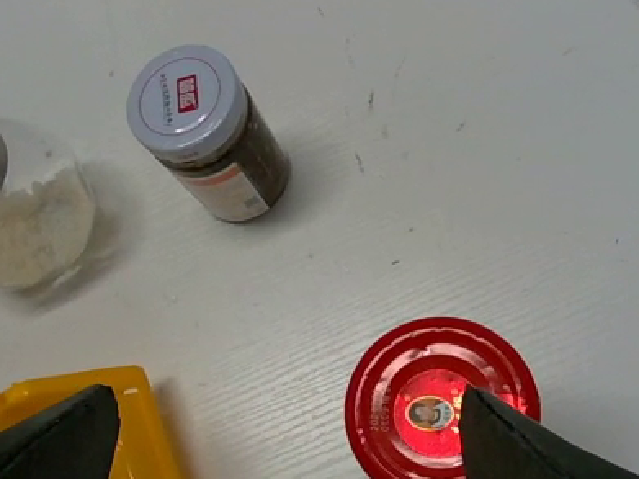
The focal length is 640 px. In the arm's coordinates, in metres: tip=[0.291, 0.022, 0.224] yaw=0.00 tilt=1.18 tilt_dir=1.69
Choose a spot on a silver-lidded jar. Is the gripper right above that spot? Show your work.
Silver-lidded jar: at (195, 116)
Where the gripper would land: (356, 438)
Offset right in the image ≈ -0.087 m
Offset up in the image ≈ 0.163 m
Image right, in the arm's axes = (cos(yaw), sin(yaw)) = (cos(0.00), sin(0.00)) = (1.000, 0.000)
Image up, in the arm's axes = (-sin(yaw), cos(yaw)) = (0.000, 1.000)
Move = offset right · image right + offset up · image up = -0.087 · (1.000, 0.000) + 0.163 · (0.000, 1.000) = (-0.087, 0.163) m
Target = tip + move = (0.291, 0.022) + (-0.087, 0.163) = (0.204, 0.185) m
Distance to move = √((-0.087)² + 0.163²) = 0.185 m
Lined up (within 0.02 m)? 0.185 ≥ 0.02, so no
